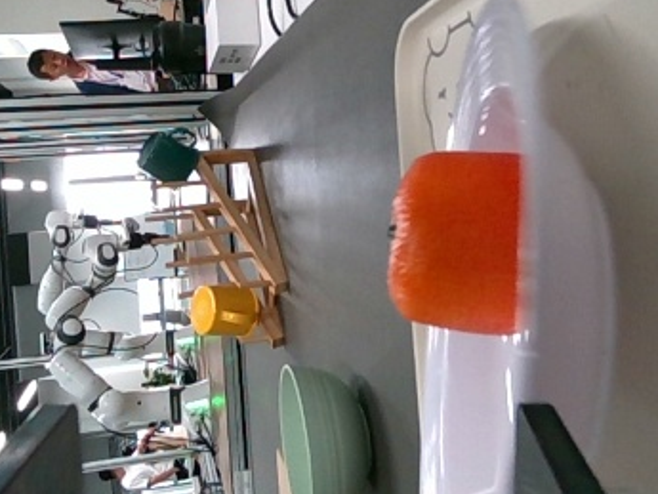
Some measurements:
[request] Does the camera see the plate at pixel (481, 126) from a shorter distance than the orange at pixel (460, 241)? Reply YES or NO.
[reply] NO
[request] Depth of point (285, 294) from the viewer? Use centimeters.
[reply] 95.6 centimeters
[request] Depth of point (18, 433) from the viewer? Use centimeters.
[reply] 14.4 centimeters
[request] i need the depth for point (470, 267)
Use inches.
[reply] 9.3 inches
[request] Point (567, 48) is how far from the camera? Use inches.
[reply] 10.5 inches
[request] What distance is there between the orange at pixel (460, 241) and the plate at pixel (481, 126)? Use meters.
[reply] 0.059 meters
